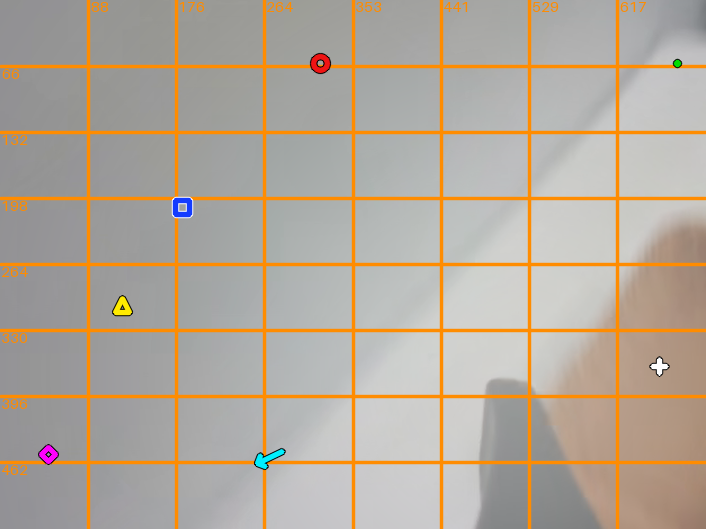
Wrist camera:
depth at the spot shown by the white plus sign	66.3 cm
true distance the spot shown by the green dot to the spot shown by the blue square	79.6 cm
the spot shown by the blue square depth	55.6 cm
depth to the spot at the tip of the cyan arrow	74.9 cm
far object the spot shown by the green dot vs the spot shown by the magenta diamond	the spot shown by the green dot
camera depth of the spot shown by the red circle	60.5 cm
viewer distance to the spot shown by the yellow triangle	55.5 cm
